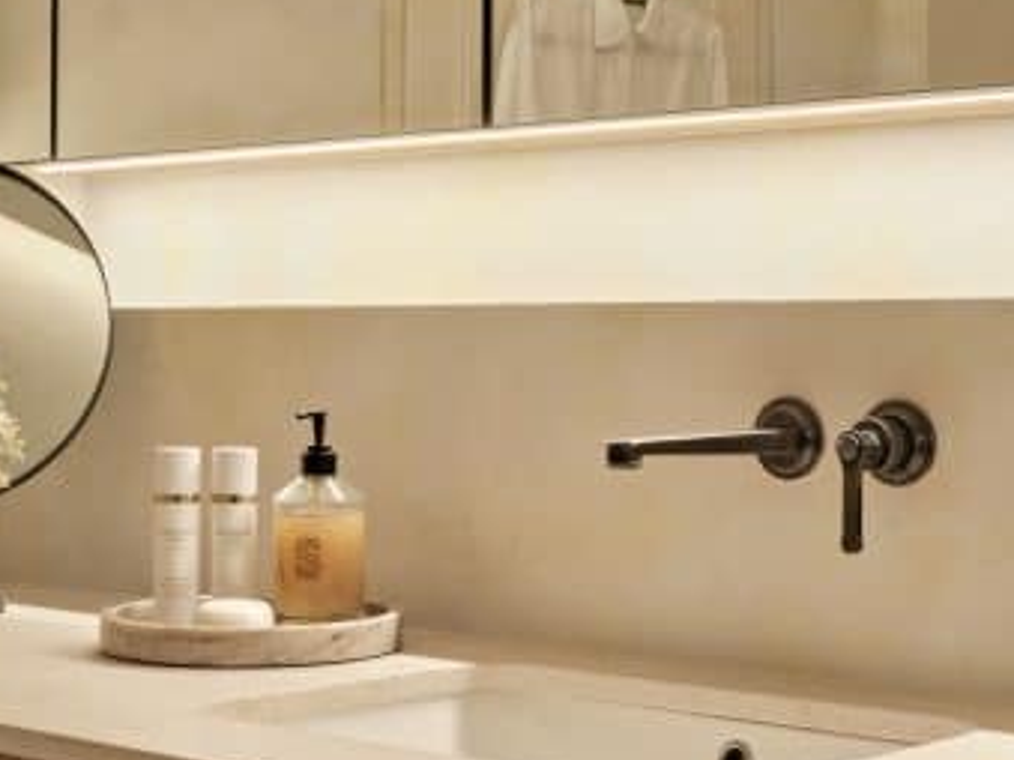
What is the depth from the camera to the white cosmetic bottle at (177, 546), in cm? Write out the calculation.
Edge pixels: (178, 445), (174, 625)
Physical span parallel to the image plane ≈ 15.7 cm
Span in the image = √((178 − 174)² + (625 − 445)²) = 180 px
Focal length ≈ 2290 px
Distance = focal length × physical span / span in the image = 2290 × 15.7 / 180 = 199.7 cm
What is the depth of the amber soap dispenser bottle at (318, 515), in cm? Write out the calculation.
Edge pixels: (319, 409), (318, 623)
Physical span parallel to the image plane ≈ 18.8 cm
Span in the image = √((319 − 318)² + (623 − 409)²) = 214 px
Distance = focal length × physical span / span in the image = 2290 × 18.8 / 214 = 201.2 cm
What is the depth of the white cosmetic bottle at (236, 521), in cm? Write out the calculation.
Edge pixels: (233, 444), (231, 600)
Physical span parallel to the image plane ≈ 14.0 cm
Span in the image = √((233 − 231)² + (600 − 444)²) = 156 px
Distance = focal length × physical span / span in the image = 2290 × 14.0 / 156 = 205.5 cm
